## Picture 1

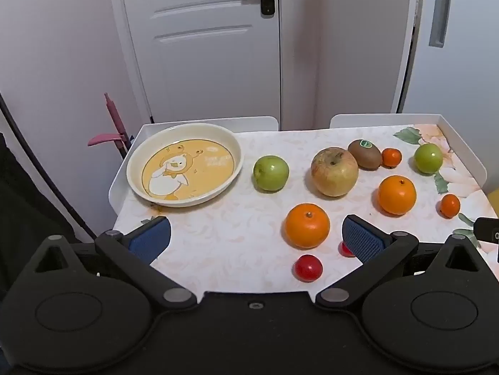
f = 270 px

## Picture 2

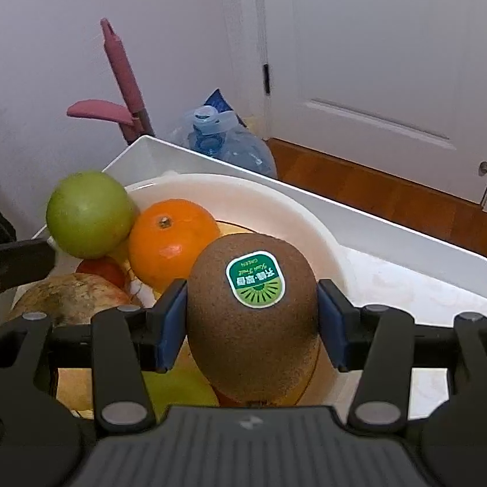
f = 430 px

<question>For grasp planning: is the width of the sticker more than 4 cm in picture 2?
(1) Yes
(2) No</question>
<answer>(2) No</answer>
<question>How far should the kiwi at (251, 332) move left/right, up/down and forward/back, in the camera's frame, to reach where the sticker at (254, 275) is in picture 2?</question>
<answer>right: 0.1 cm, up: 1.5 cm, forward: 0.8 cm</answer>
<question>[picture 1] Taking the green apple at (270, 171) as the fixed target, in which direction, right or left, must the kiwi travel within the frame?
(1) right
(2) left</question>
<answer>(2) left</answer>
